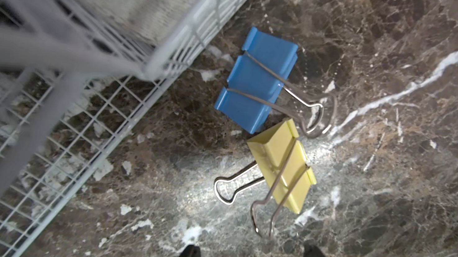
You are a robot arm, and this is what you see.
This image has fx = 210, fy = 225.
<question>Would cropping away the right half of this picture keep the marble located at (428,193) in view?</question>
<answer>No.</answer>
<question>With y measured upward from the image's bottom edge, which of the marble located at (428,193) or the blue clip located at (257,81) comes first when sorting by y ascending?</question>
<answer>The marble.</answer>
<question>If you pan a magnifier upward starting at the photo's bottom edge, which of the blue clip located at (257,81) or the marble located at (428,193) does it pass over first?</question>
<answer>The marble.</answer>
<question>Dragging a cursor across the photo from the right edge to the left edge, which would it pass first, the blue clip located at (257,81) or the marble located at (428,193)?</question>
<answer>The marble.</answer>
